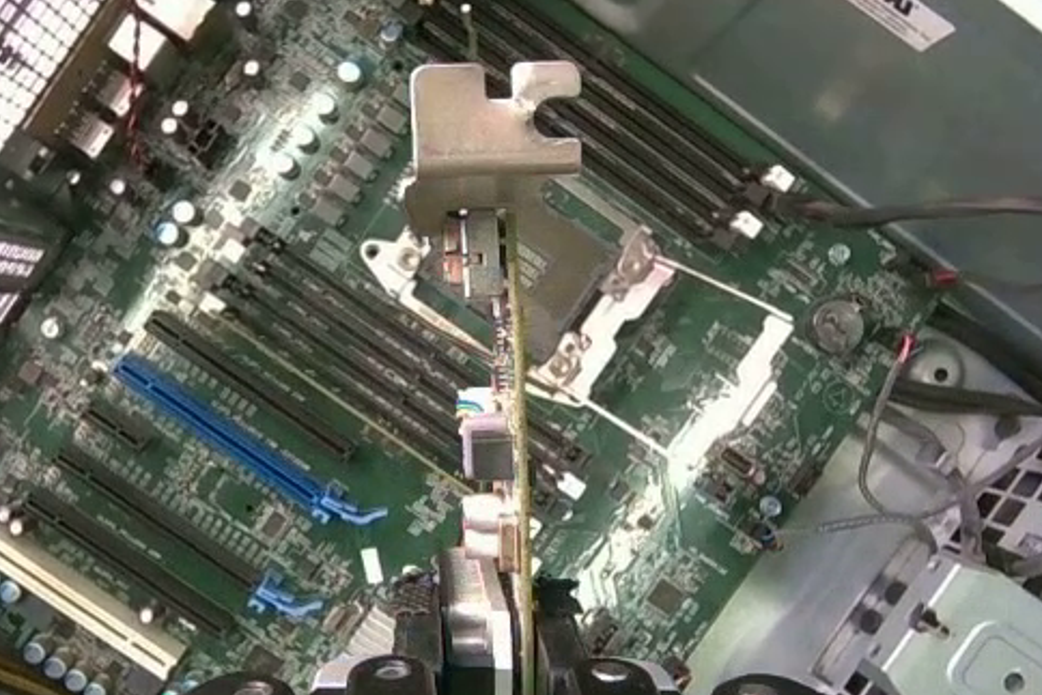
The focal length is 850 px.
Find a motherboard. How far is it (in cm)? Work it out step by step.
Pixel: (186, 487)
Endpoints: (65, 181), (731, 593)
Apparent span = √((731 − 65)² + (593 − 181)²) = 783 px
Physical span ≈ 29.6 cm
Depth = focal length × physical span / apparent span = 850 × 29.6 / 783 = 32.1 cm
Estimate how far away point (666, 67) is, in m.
0.32
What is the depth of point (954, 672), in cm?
24.9
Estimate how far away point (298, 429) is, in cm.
31.8
